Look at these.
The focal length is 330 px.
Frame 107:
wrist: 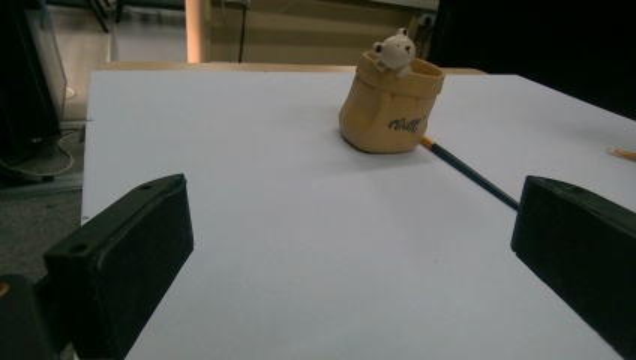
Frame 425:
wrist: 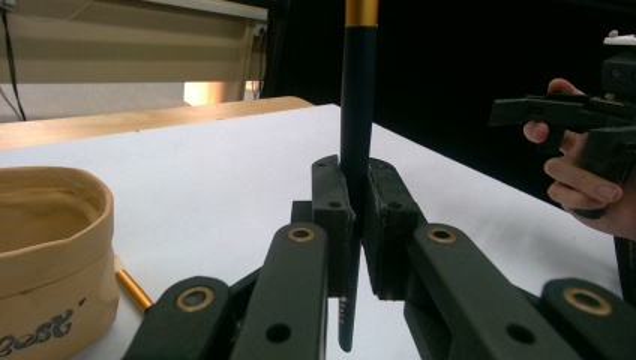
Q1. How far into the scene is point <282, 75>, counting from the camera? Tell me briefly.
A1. The z-distance from the camera to point <282, 75> is 1502 mm.

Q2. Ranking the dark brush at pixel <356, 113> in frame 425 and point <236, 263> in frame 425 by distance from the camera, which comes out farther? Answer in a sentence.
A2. Comparing the dark brush at pixel <356, 113> in frame 425 with point <236, 263> in frame 425, the object at greater depth is point <236, 263> in frame 425.

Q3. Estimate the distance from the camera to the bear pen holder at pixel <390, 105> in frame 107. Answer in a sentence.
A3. Relative to the camera, the bear pen holder at pixel <390, 105> in frame 107 sits at a depth of 273 mm.

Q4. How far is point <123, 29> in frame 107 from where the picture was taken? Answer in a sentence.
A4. In camera coordinates, point <123, 29> in frame 107 has a depth of 2918 mm.

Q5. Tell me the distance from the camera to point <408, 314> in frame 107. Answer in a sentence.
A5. Point <408, 314> in frame 107 has a depth from the camera of 164 mm.

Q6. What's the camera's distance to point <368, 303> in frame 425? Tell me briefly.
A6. The depth at point <368, 303> in frame 425 is 236 mm.

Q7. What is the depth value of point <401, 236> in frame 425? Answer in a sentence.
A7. The estimated depth of point <401, 236> in frame 425 from the camera is 78 mm.

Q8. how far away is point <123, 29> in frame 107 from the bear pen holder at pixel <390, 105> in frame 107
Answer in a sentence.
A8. Measured point to point, the bear pen holder at pixel <390, 105> in frame 107 and point <123, 29> in frame 107 are 3455 mm apart.

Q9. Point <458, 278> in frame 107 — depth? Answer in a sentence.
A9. Along the camera's viewing axis, point <458, 278> in frame 107 is 190 mm out.

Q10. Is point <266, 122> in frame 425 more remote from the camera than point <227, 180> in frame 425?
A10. yes

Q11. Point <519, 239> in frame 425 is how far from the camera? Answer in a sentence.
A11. The camera is separated from point <519, 239> in frame 425 by 367 mm.

